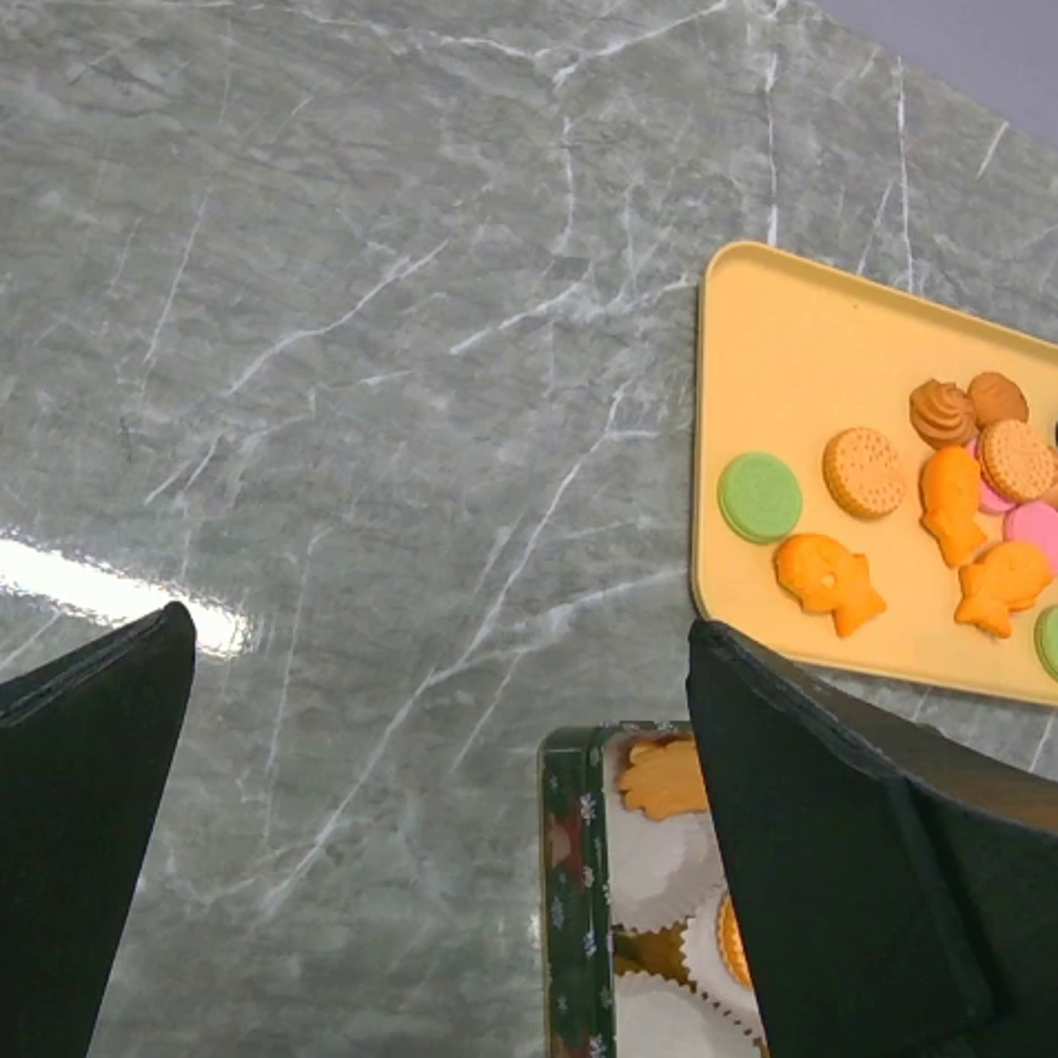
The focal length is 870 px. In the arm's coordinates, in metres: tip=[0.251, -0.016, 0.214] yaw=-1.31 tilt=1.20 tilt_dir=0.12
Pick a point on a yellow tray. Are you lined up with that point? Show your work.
Yellow tray: at (817, 349)
Spot straight below the gripper: (271, 720)
Gap right in the picture ~ 0.275 m
Gap up in the picture ~ 0.210 m
Picture right, in the arm's axes = (cos(yaw), sin(yaw)) = (cos(-1.31), sin(-1.31)) = (0.258, -0.966)
Picture up, in the arm's axes = (-sin(yaw), cos(yaw)) = (0.966, 0.258)
Move = gap right * picture right + gap up * picture up = 0.275 * (0.258, -0.966) + 0.210 * (0.966, 0.258) = (0.274, -0.211) m
Target = tip + move = (0.251, -0.016) + (0.274, -0.211) = (0.525, -0.227) m
Length of the move = sqrt(0.274**2 + (-0.211)**2) = 0.346 m
Lined up (within 0.02 m)? 0.346 >= 0.02, so no
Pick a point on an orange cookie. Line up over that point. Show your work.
Orange cookie: at (866, 482)
Spot straight below the gripper: (271, 720)
Gap right in the picture ~ 0.288 m
Gap up in the picture ~ 0.132 m
Picture right, in the arm's axes = (cos(yaw), sin(yaw)) = (cos(-1.31), sin(-1.31)) = (0.258, -0.966)
Picture up, in the arm's axes = (-sin(yaw), cos(yaw)) = (0.966, 0.258)
Move = gap right * picture right + gap up * picture up = 0.288 * (0.258, -0.966) + 0.132 * (0.966, 0.258) = (0.202, -0.244) m
Target = tip + move = (0.251, -0.016) + (0.202, -0.244) = (0.453, -0.260) m
Length of the move = sqrt(0.202**2 + (-0.244)**2) = 0.317 m
Lined up before moving (within 0.02 m)? 0.317 >= 0.02, so no
